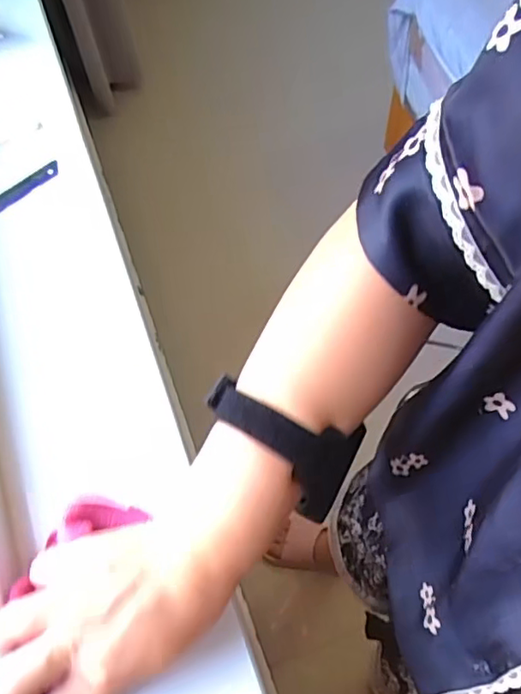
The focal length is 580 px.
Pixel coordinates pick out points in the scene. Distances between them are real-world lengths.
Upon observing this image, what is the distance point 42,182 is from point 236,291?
1448 millimetres

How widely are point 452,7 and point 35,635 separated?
138.1 cm

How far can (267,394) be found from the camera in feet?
0.988

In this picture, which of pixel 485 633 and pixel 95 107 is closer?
pixel 485 633

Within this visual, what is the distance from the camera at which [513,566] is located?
11.39 inches

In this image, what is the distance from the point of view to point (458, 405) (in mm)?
309

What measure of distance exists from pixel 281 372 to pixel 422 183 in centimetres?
11.1

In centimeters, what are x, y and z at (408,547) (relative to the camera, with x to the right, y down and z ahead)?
(10.5, 14.3, 39.5)

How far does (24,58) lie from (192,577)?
56.1cm

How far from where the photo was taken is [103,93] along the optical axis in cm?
209.6

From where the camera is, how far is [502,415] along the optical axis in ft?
1.009

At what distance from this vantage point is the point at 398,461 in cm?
37.6

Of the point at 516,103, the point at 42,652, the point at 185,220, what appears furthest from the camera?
the point at 185,220

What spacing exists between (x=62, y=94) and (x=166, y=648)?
0.508 meters

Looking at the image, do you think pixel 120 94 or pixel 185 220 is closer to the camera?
pixel 185 220

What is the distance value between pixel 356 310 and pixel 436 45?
126.7 cm

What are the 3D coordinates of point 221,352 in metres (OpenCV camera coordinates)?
(-0.125, 0.024, 1.935)

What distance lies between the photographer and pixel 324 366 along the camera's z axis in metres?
0.291

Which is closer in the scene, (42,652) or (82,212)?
(42,652)

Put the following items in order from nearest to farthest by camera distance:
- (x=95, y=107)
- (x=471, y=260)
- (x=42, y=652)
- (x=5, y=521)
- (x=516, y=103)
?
1. (x=516, y=103)
2. (x=471, y=260)
3. (x=42, y=652)
4. (x=5, y=521)
5. (x=95, y=107)

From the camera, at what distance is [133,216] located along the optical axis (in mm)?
1727

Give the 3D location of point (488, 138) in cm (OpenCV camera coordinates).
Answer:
(9.3, -8.4, 24.2)

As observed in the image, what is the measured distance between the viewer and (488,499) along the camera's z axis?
1.011 feet
